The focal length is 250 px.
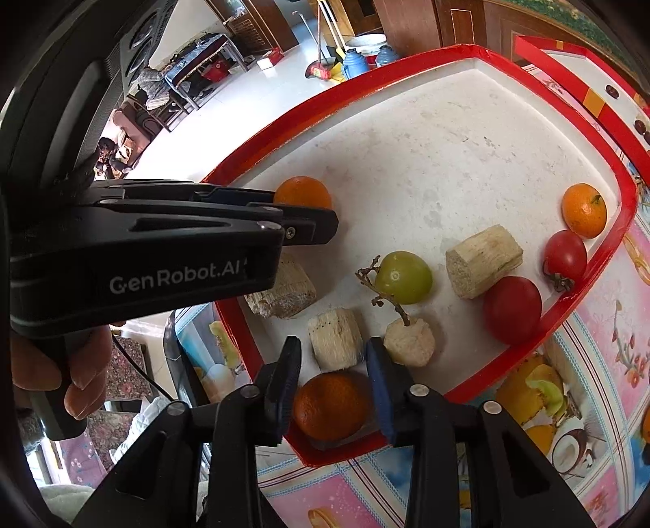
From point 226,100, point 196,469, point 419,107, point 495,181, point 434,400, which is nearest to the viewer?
point 196,469

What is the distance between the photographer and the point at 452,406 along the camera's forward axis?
0.07 meters

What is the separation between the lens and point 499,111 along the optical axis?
0.13m

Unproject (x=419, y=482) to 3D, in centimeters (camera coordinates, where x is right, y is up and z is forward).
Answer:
(2.1, -4.7, 4.1)

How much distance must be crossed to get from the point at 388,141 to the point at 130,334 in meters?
2.15

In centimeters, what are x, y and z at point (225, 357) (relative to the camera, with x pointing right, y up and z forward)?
(-7.5, -5.5, 15.9)

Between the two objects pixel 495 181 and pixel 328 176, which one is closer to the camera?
pixel 495 181

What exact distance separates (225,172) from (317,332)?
0.453 feet

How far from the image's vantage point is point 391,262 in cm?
11.3

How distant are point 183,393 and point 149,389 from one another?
148.0 centimetres

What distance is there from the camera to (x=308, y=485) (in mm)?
115

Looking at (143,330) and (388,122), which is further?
(143,330)

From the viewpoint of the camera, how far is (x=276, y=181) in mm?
172

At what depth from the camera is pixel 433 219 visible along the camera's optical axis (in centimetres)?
13.3

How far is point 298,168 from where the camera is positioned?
0.17 m

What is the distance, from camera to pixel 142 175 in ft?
7.55

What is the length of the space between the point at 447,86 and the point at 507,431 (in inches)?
9.62
